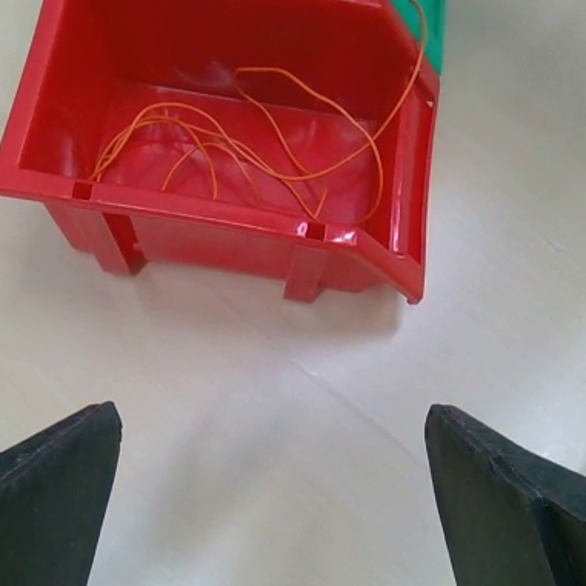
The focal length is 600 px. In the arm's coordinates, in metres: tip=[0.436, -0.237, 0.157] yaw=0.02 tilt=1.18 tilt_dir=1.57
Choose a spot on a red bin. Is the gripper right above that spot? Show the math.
Red bin: at (74, 117)
Where the gripper would land: (267, 468)
Error right in the image ~ -0.087 m
Error up in the image ~ 0.147 m
Image right, in the arm's axes = (cos(yaw), sin(yaw)) = (cos(0.02), sin(0.02)) = (1.000, 0.020)
Image up, in the arm's axes = (-sin(yaw), cos(yaw)) = (-0.020, 1.000)
Move = error right * image right + error up * image up = -0.087 * (1.000, 0.020) + 0.147 * (-0.020, 1.000) = (-0.090, 0.145) m
Target = tip + move = (0.436, -0.237) + (-0.090, 0.145) = (0.346, -0.092) m
Length of the move = sqrt((-0.090)**2 + 0.145**2) = 0.171 m
Lined up (within 0.02 m)? 0.171 >= 0.02, so no
